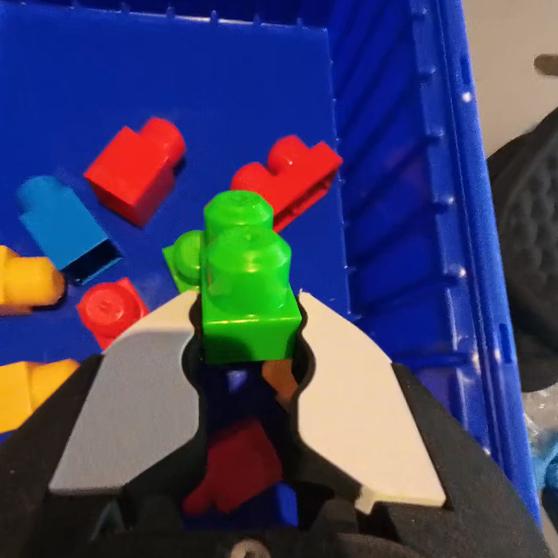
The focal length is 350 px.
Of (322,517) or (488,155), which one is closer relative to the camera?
(322,517)

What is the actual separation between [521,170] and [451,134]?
4.21 inches

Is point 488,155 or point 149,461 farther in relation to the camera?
point 488,155

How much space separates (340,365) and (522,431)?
0.087 m

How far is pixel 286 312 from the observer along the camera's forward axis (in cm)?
11.2

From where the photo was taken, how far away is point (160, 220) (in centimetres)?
22.3

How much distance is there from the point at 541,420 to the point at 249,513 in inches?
7.67

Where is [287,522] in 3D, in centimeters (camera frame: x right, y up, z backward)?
(0.4, -14.3, -18.9)

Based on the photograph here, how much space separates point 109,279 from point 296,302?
0.465 ft

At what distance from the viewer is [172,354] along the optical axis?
9.0 centimetres

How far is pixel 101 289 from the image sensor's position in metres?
0.165

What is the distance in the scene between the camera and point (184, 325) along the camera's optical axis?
10.2 centimetres

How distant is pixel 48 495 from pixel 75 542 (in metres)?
0.011

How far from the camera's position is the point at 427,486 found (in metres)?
0.064

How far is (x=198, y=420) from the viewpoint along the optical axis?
0.234 feet

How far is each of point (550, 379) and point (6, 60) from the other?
407 mm

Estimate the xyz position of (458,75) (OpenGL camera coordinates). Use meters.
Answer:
(0.076, 0.085, -0.170)

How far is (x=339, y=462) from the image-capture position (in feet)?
0.216

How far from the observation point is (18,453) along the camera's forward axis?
2.34 inches

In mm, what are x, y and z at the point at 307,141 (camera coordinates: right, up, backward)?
(18, 94, -262)
